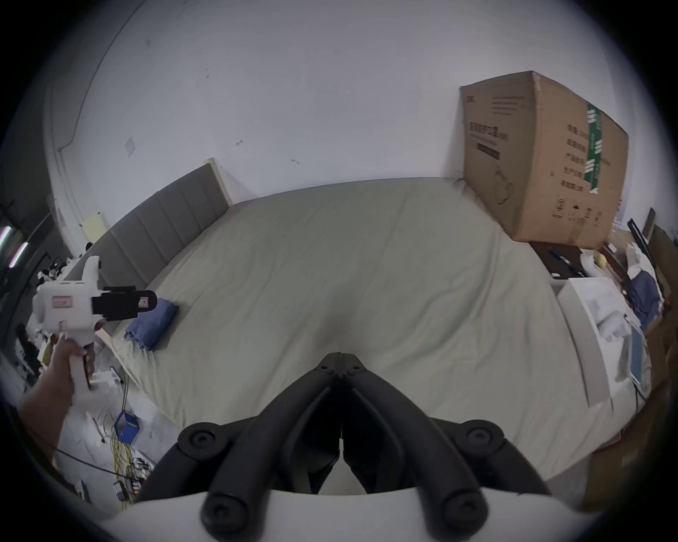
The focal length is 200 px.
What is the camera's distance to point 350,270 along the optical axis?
0.487m

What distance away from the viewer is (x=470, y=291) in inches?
14.26

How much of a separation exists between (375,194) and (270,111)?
0.762m

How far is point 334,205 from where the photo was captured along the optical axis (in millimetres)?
805

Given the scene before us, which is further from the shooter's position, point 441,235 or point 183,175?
point 183,175

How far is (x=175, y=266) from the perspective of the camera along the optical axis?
2.476 feet

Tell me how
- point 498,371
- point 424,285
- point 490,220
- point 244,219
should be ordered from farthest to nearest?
point 244,219 > point 490,220 > point 424,285 > point 498,371

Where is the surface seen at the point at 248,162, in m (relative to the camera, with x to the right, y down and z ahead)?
(-0.569, -0.689, 1.070)

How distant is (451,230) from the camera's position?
53.2 centimetres

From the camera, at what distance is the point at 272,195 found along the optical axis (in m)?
1.157

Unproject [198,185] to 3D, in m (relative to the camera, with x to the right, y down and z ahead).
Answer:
(-0.872, -0.536, 0.975)

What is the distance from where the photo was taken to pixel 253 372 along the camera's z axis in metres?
0.324

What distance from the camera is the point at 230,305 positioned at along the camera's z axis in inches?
18.71

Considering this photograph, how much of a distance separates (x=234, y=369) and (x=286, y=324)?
0.475 ft

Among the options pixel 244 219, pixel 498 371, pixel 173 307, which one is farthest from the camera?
pixel 244 219

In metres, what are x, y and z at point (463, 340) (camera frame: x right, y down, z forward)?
(0.218, 0.121, 0.294)

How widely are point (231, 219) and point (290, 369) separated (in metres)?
0.981

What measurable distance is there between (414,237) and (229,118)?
125.6 centimetres

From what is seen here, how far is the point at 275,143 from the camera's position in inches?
37.99

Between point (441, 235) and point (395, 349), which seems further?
point (441, 235)

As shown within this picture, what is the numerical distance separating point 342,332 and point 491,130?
81.6 cm

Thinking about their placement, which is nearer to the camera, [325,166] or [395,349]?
[395,349]

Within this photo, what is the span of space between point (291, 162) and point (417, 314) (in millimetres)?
1072
